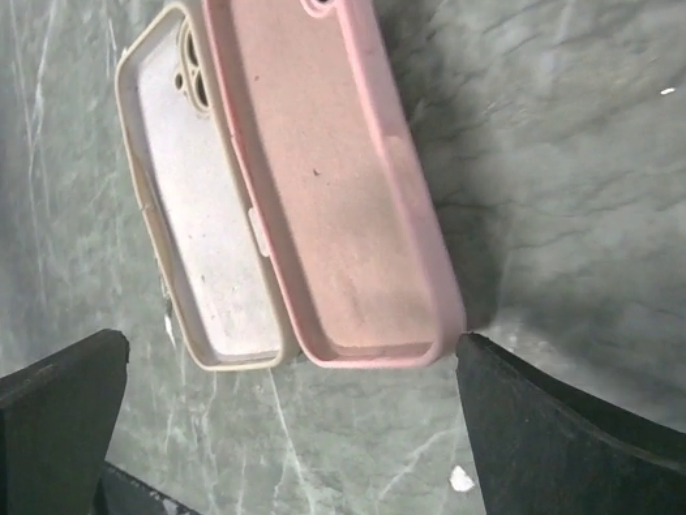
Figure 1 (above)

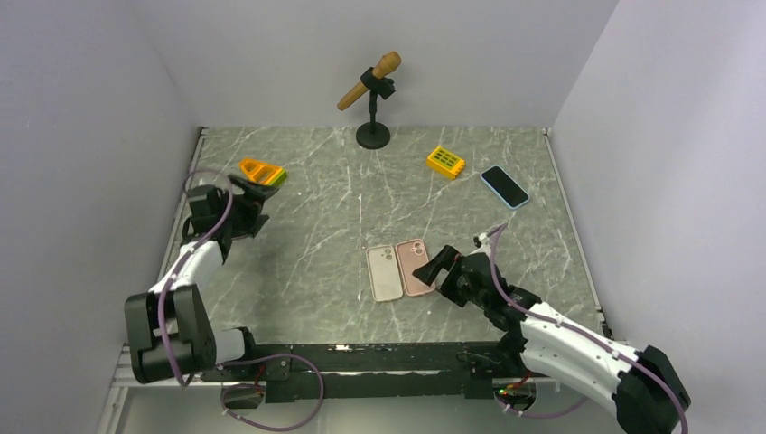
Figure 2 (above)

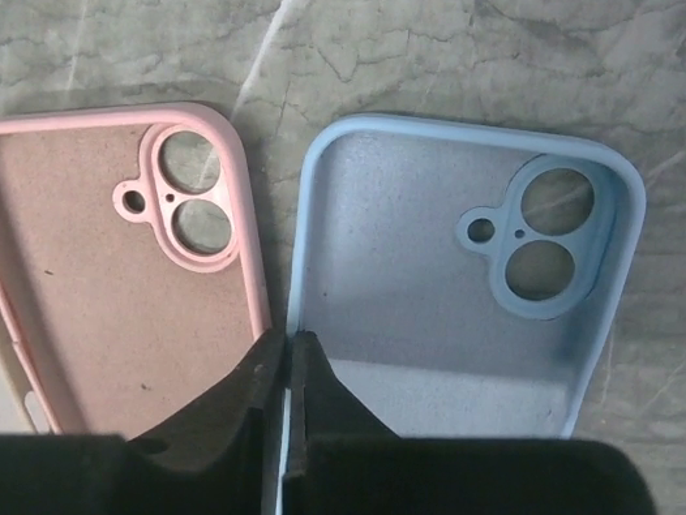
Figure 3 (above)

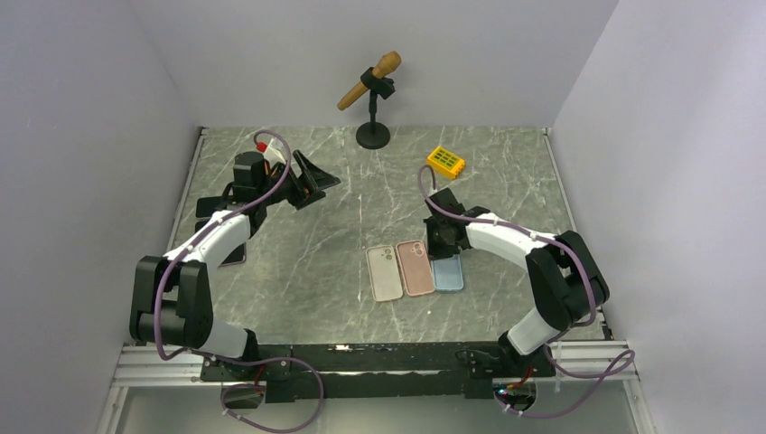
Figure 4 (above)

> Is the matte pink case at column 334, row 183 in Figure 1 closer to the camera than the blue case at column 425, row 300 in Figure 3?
No
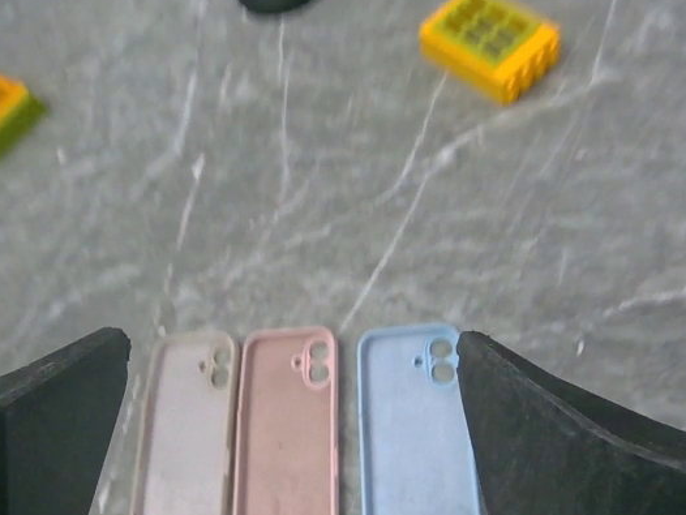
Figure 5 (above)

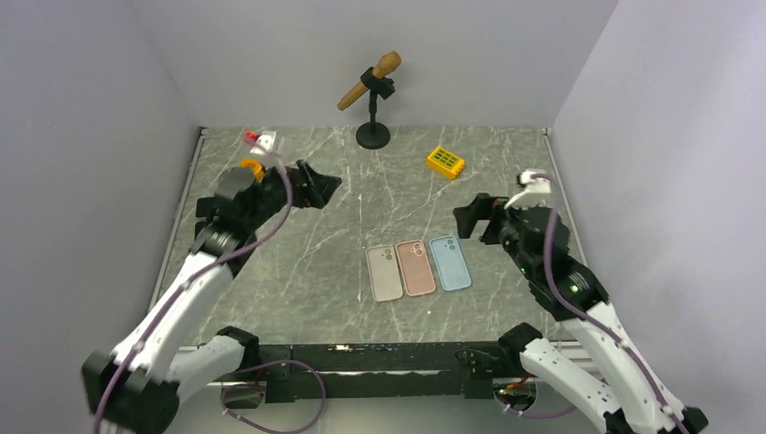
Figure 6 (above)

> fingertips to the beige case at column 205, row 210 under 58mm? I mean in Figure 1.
No
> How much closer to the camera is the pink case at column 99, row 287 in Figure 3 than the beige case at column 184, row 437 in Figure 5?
276mm
